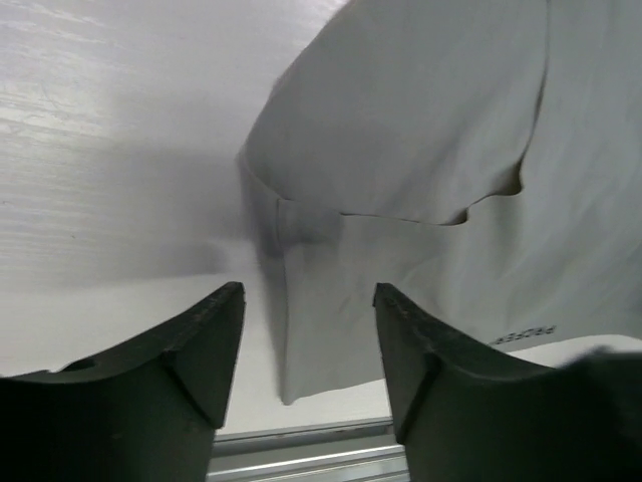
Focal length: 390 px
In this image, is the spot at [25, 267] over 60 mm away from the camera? Yes
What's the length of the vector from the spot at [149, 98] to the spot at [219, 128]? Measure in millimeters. 22
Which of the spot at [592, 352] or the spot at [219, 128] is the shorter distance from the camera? spot at [219, 128]
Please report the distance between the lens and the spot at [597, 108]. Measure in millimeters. 168
